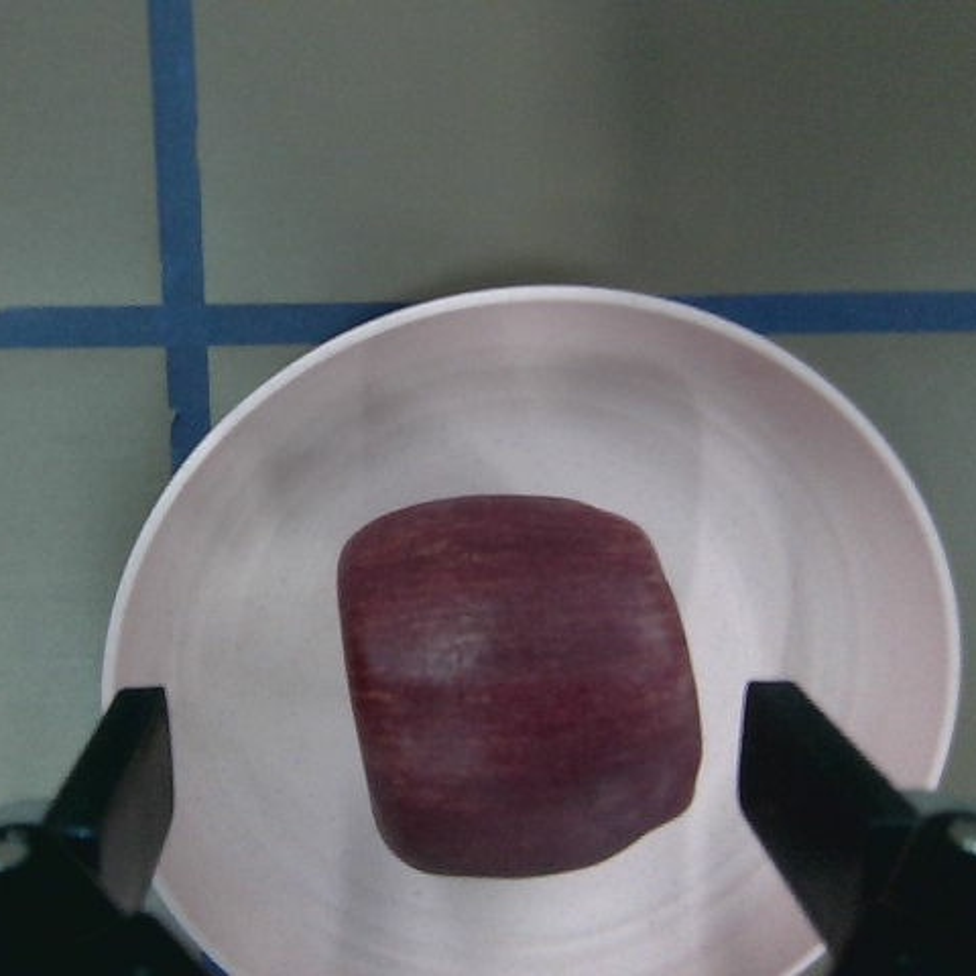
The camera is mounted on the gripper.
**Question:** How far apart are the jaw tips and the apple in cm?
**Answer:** 1.1 cm

